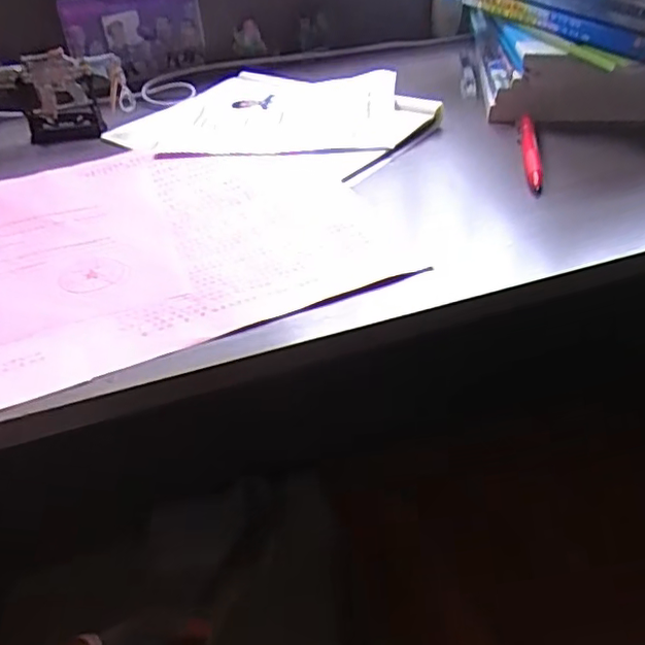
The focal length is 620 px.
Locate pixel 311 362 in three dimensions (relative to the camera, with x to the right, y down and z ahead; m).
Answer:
(-0.006, 0.022, 0.345)

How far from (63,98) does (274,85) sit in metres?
0.207

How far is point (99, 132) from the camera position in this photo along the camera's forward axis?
0.597 m

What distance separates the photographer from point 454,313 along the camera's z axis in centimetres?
35.9

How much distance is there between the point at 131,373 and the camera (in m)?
0.323

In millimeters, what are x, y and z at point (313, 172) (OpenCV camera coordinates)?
(-7, -119, 496)

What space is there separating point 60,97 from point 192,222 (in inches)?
10.38

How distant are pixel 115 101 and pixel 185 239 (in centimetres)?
27.6

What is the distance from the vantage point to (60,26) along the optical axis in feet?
2.243

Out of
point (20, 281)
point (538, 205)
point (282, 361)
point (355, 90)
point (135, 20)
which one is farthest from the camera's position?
point (135, 20)

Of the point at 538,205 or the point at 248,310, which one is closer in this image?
the point at 248,310

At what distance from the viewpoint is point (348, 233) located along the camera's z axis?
433 millimetres

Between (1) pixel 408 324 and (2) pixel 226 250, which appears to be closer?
(1) pixel 408 324

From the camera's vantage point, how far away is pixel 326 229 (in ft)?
1.401

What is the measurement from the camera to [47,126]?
597mm

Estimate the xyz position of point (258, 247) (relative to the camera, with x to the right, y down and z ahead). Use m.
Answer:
(-0.043, -0.050, 0.414)

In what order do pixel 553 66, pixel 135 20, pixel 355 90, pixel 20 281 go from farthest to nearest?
1. pixel 135 20
2. pixel 355 90
3. pixel 553 66
4. pixel 20 281

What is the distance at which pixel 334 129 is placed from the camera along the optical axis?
20.98 inches

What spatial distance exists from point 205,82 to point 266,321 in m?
0.424

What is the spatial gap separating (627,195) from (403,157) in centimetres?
17.3

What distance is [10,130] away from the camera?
60.7cm

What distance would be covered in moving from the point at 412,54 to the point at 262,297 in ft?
1.765

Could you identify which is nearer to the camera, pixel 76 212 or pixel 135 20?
pixel 76 212
